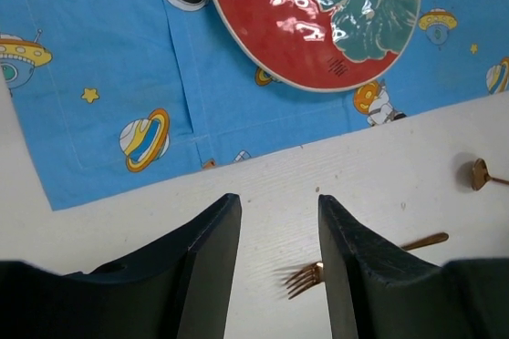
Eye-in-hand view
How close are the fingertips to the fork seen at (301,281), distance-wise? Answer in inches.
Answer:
approximately 9.4 in
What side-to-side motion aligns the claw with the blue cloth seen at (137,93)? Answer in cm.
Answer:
left 12.1 cm
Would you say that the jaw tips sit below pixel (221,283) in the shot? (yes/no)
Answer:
no
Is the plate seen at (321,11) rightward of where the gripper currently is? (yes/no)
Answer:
yes
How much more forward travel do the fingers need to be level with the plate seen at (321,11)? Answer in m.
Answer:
approximately 0.240 m
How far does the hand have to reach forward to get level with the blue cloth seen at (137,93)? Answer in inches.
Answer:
approximately 5.9 in
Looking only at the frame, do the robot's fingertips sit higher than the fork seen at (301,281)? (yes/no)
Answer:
yes
